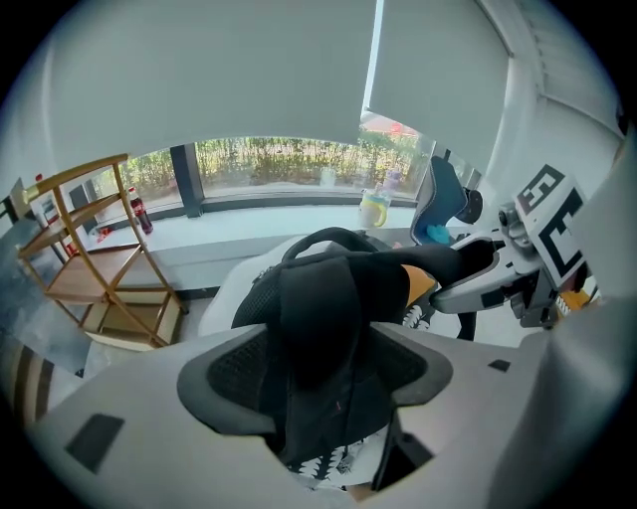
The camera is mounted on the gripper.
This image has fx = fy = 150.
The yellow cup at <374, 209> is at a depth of 73.0 centimetres.
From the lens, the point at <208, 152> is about 62.2 centimetres away.
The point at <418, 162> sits 104.0 centimetres from the camera.
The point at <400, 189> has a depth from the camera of 118.0 centimetres.
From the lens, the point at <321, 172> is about 91.0 centimetres away.
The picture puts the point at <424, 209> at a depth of 67.3 centimetres.
